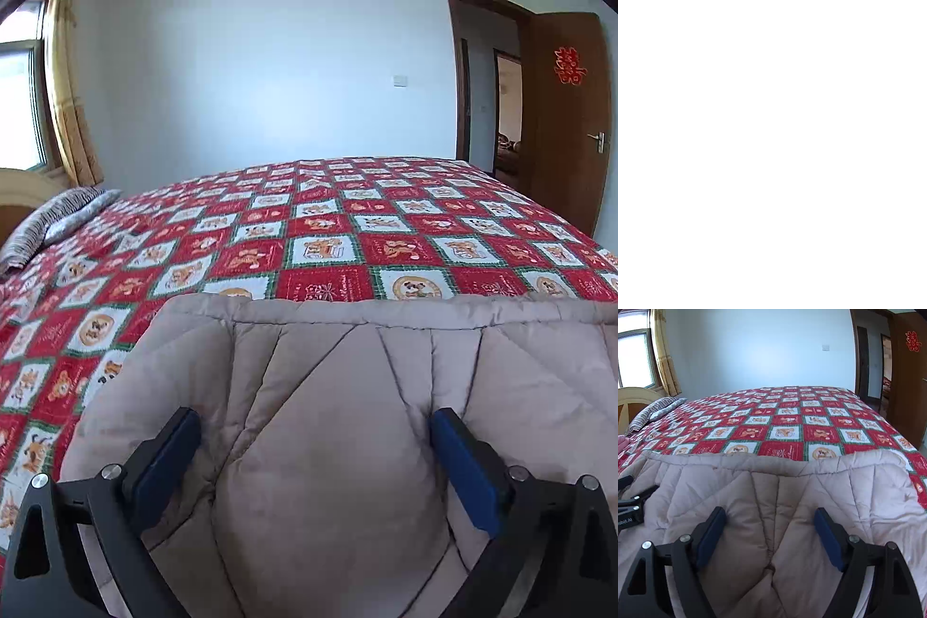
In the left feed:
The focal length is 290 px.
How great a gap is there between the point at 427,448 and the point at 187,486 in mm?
84

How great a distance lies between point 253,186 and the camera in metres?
0.730

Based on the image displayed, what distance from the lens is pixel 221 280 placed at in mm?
318

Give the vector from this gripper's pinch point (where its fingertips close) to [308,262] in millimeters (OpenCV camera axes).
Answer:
(-3, -96, 201)

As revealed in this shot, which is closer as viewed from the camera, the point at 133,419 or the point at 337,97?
the point at 133,419

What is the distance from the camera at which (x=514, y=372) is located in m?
0.096

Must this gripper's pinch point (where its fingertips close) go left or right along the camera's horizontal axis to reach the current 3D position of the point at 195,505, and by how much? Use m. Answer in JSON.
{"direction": "left", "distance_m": 0.041}

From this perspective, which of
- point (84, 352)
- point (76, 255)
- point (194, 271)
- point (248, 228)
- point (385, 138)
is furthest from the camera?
point (385, 138)

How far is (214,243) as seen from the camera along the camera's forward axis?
43.0 centimetres

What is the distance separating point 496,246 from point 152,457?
0.432 meters

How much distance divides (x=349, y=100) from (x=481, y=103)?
8.433ft

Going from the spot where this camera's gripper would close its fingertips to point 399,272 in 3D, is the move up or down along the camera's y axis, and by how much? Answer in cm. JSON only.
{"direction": "up", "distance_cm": 8.2}

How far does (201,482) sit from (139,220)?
740 millimetres

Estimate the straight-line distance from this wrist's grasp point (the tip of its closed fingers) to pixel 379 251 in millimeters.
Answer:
254

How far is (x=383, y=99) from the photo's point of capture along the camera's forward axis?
1.509m

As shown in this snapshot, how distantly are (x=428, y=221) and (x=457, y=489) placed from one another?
429 millimetres

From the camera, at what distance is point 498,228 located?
15.88 inches

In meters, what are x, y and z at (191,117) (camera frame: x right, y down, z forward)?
(-0.772, -1.276, 1.513)

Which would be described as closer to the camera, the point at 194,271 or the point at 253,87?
the point at 194,271

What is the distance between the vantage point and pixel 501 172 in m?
3.045

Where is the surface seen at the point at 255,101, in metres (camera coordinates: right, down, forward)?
(-0.342, -1.326, 1.499)

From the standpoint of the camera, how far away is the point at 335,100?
59.81 inches

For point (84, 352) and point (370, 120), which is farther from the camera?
point (370, 120)

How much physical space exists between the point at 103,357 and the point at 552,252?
0.609 meters

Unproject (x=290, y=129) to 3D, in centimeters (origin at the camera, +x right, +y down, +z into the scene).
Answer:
(-12.1, -115.7, 163.2)

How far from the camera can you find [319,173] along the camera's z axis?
0.770 metres

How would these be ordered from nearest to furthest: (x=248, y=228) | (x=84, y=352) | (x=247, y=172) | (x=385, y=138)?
(x=84, y=352)
(x=248, y=228)
(x=247, y=172)
(x=385, y=138)
